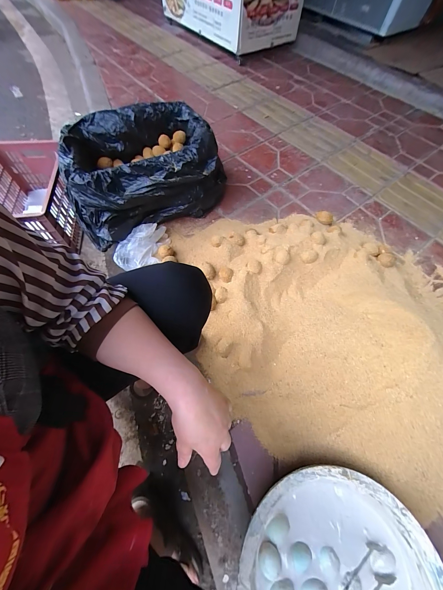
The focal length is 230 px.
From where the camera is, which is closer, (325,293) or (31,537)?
(31,537)

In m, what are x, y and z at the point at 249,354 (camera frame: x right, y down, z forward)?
(0.082, 0.174, 0.681)

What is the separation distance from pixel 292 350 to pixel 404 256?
616 millimetres

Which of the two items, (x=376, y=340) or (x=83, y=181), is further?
(x=83, y=181)

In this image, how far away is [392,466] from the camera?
21.59 inches

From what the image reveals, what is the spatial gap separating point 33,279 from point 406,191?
1418 millimetres

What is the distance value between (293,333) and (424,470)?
0.430 m

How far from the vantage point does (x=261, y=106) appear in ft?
4.610

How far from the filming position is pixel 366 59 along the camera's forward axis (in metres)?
1.584

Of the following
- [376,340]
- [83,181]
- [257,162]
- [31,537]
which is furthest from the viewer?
[257,162]

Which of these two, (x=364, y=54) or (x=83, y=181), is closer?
(x=83, y=181)

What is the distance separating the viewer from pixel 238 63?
1834mm

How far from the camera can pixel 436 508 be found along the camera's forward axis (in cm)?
56.2

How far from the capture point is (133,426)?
727mm

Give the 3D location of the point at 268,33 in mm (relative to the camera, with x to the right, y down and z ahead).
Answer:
(353, -1976, 1750)

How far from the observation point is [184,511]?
0.635 meters

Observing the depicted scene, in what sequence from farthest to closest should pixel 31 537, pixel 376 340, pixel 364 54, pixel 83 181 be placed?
pixel 364 54 > pixel 83 181 > pixel 376 340 > pixel 31 537

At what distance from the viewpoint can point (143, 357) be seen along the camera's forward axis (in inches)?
10.88

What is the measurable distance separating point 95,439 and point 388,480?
664 mm

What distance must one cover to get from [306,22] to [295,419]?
273.0 centimetres

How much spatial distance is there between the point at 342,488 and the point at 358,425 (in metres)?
0.146

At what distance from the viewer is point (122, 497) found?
36.8 cm

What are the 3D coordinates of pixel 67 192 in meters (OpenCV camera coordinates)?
(-0.614, -0.411, 0.925)
